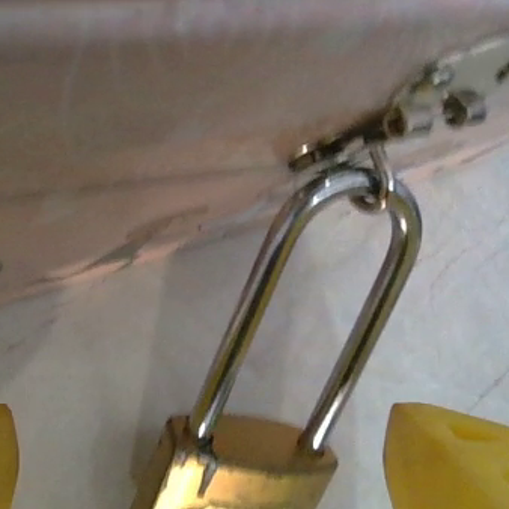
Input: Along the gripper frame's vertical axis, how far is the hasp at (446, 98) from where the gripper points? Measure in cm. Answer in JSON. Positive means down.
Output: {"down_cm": -5.4}
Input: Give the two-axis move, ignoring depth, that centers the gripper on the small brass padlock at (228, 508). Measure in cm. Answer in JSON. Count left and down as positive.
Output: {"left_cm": -0.4, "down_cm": 0.9}
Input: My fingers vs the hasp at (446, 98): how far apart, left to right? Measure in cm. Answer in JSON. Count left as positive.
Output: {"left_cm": -2.9}
